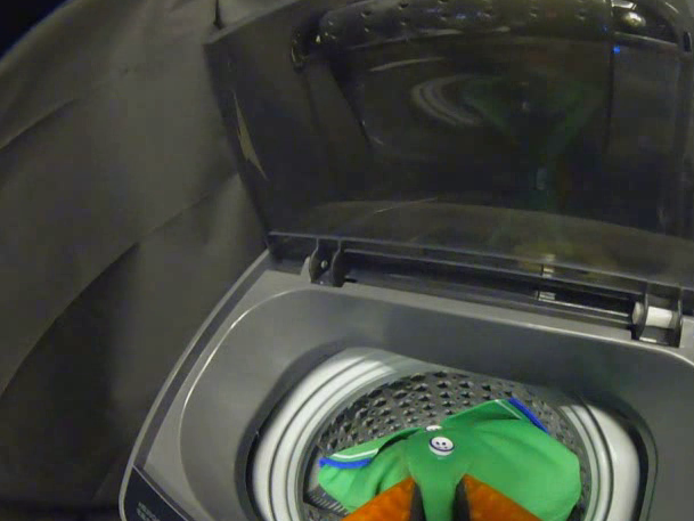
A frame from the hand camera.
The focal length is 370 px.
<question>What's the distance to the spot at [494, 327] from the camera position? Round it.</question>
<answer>0.21 m</answer>
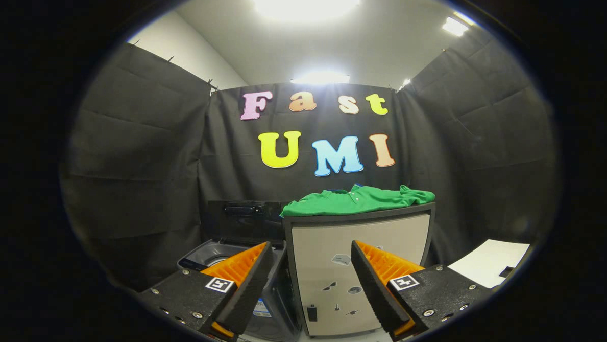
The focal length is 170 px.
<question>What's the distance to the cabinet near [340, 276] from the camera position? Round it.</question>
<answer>0.37 m</answer>
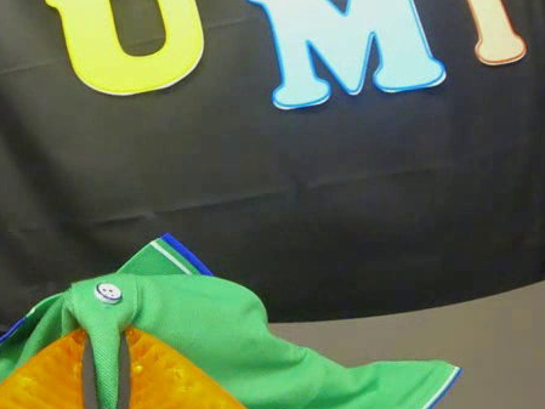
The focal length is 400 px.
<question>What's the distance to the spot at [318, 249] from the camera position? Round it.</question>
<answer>0.87 m</answer>
